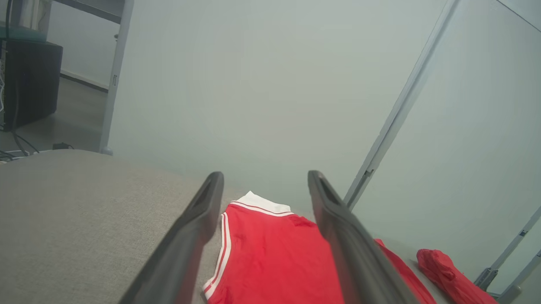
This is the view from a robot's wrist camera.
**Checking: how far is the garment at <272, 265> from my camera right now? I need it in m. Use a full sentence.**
The z-distance from the camera to the garment at <272, 265> is 0.320 m.

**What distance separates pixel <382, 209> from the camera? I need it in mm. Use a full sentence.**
The z-distance from the camera to pixel <382, 209> is 945 mm.

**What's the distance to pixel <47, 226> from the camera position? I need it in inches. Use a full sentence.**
In camera coordinates, pixel <47, 226> has a depth of 9.8 in.

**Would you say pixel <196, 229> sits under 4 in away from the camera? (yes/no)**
Yes.

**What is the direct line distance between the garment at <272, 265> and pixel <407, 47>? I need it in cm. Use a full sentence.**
Measured point to point, the garment at <272, 265> and pixel <407, 47> are 84.5 cm apart.

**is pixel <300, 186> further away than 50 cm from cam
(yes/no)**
Yes.

